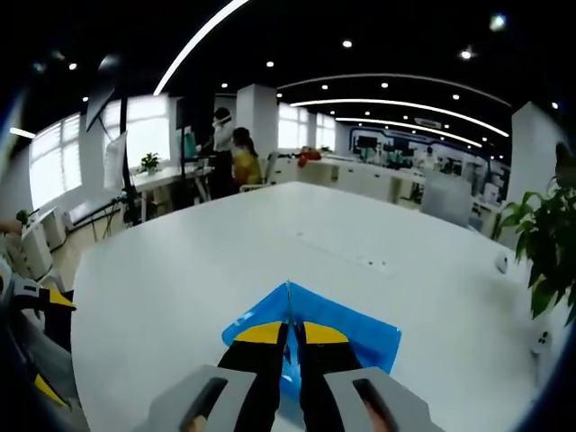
Who's farther from the camera here, pixel <308, 175> or pixel <238, 256>?
Answer:
Pixel <308, 175>.
Give me the range from the camera to pixel <270, 139>.
Answer:
3.99 m.
Is pixel <383, 193> further away from the camera than pixel <252, 89>? Write 1 for yes and 0 for no.
Answer:
0
